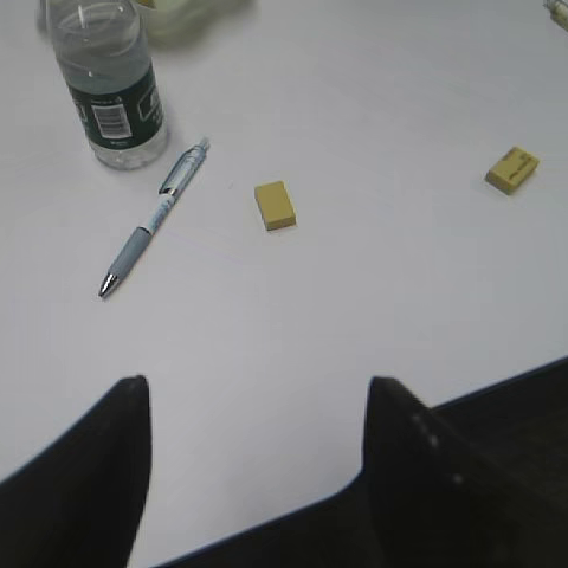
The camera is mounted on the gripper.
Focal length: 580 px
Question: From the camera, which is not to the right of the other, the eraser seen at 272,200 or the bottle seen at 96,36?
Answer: the bottle

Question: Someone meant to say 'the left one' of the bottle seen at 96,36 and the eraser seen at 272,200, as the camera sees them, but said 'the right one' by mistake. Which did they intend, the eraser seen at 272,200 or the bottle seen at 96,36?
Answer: the bottle

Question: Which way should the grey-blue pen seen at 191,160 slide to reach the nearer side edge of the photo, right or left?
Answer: left

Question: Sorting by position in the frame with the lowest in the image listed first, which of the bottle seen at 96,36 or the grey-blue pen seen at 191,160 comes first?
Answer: the grey-blue pen

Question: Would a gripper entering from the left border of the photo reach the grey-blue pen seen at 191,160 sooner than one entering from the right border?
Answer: yes

